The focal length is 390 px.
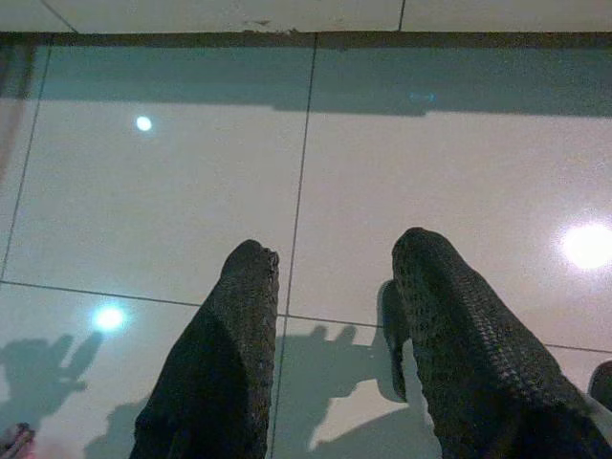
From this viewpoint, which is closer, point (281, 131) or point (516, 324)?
point (516, 324)

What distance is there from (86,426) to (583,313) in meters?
0.823

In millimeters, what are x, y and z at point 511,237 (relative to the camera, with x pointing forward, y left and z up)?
(605, -317, -9)

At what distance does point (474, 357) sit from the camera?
0.062 metres

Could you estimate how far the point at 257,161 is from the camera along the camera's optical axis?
680mm

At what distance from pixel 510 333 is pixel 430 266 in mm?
20

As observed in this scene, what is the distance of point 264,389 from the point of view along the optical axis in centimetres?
7.5

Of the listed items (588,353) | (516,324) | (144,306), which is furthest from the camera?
(144,306)

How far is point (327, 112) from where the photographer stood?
0.675 meters

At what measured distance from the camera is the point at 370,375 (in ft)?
1.962

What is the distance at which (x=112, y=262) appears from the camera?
685 millimetres

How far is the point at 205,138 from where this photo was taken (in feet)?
2.306

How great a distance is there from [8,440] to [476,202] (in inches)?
33.63

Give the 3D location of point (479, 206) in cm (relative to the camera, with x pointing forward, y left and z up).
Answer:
(61.8, -27.2, 4.2)

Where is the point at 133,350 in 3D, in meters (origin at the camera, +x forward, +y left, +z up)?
(0.647, 0.302, -0.202)

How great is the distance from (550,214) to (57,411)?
886 millimetres

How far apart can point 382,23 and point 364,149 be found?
195 millimetres

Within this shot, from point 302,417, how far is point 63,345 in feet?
1.442

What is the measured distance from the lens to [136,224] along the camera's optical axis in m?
0.693

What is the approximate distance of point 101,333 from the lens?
0.664 m

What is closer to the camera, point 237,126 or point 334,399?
point 334,399

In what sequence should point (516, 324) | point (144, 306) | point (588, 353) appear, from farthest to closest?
point (144, 306), point (588, 353), point (516, 324)
